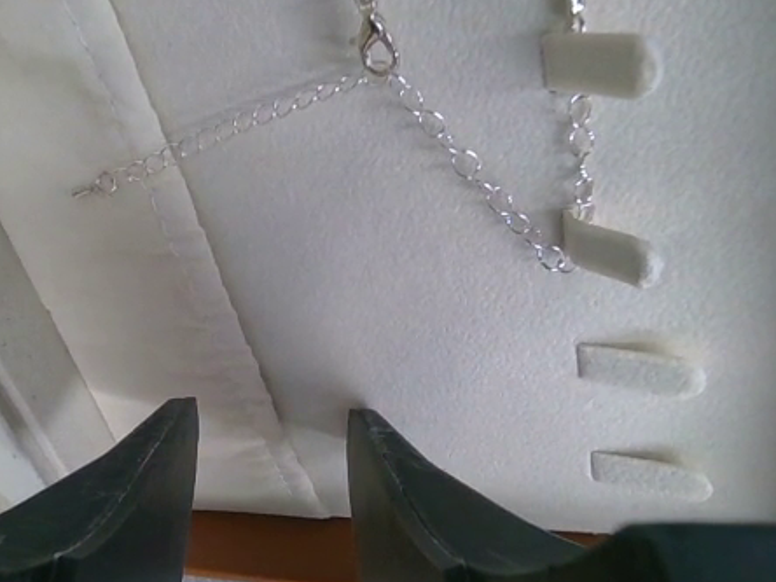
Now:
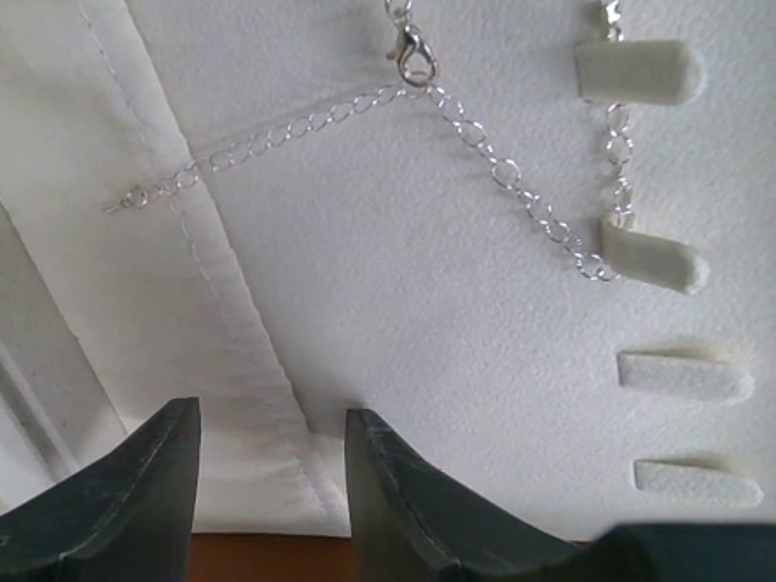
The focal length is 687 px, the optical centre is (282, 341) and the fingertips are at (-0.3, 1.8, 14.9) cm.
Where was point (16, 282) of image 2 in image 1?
out of view
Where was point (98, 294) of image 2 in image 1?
[70, 269]
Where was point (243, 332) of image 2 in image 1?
[212, 311]
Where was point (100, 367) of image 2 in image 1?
[72, 342]
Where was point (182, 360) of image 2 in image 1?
[152, 337]
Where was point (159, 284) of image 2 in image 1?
[130, 260]
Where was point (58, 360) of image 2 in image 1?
[29, 333]
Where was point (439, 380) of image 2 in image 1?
[403, 365]
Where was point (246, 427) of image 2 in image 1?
[215, 405]
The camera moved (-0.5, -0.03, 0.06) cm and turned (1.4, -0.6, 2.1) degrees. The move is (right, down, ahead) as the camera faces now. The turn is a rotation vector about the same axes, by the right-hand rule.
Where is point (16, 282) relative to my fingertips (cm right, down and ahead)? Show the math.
In image 1: out of view, so can't triangulate
Estimated depth: about 15.1 cm
Right of the camera = (x - centre x) * depth / focal length = (16 - 282) * 15.1 / 687 = -5.8 cm
Down from the camera = (y - centre y) * depth / focal length = (282 - 341) * 15.1 / 687 = -1.3 cm
Offset = (right, down, depth) - fingertips = (-5.8, -1.3, 15.1) - (-0.3, 1.8, 14.9) = (-5.5, -3.1, 0.2) cm
Between the fingers? no
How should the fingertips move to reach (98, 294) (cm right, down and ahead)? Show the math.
In image 1: (70, 269)
Lens distortion: small
Corrected for the turn = (70, 269) rotated by (-1.4, 0.6, -2.1) degrees = (76, 294)
Shift in x = 76 - 98 = -22 px
Pixels from centre = 76 - 282 = -206 px
Depth = (focal length * move right - pixels from centre * move ahead) / shift = (687 * (-0.5) - (-206) * 0.06) / (-22) = (-343.5 - (-12.36)) / (-22) = -331.14 / (-22) = 15.1 cm
Right of the camera = (x - centre x) * depth / focal length = (98 - 282) * 15.1 / 687 = -4.0 cm
Down from the camera = (y - centre y) * depth / focal length = (294 - 341) * 15.1 / 687 = -1.0 cm
Offset = (right, down, depth) - fingertips = (-4.0, -1.0, 15.1) - (-0.3, 1.8, 14.9) = (-3.7, -2.8, 0.2) cm
Between the fingers? no
